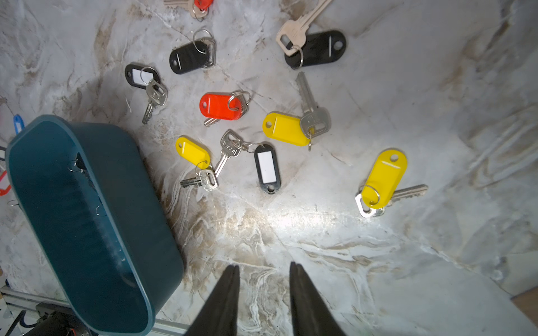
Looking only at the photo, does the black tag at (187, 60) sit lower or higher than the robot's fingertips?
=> higher
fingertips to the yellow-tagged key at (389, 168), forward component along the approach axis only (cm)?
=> 8 cm
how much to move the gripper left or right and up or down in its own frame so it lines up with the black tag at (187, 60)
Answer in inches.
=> left by 3 in; up by 4 in
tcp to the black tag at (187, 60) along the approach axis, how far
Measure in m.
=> 0.15 m
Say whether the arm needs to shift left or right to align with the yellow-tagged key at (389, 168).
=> right
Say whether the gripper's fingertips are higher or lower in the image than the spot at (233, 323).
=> higher
